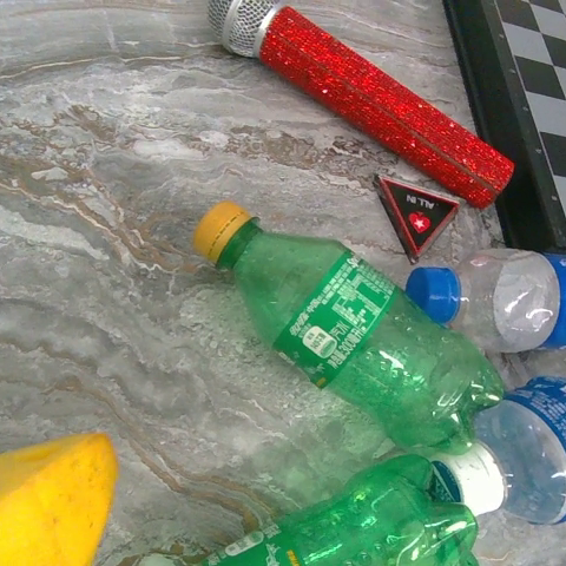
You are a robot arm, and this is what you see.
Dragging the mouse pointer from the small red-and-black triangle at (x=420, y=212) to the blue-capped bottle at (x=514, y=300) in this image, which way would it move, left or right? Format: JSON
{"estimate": "right"}

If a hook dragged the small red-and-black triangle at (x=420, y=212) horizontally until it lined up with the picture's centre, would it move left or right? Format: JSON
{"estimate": "left"}

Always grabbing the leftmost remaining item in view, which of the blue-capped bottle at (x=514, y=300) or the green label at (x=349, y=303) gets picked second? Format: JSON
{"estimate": "the blue-capped bottle"}

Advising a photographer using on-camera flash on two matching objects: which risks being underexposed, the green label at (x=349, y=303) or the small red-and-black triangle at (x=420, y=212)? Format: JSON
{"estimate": "the small red-and-black triangle"}

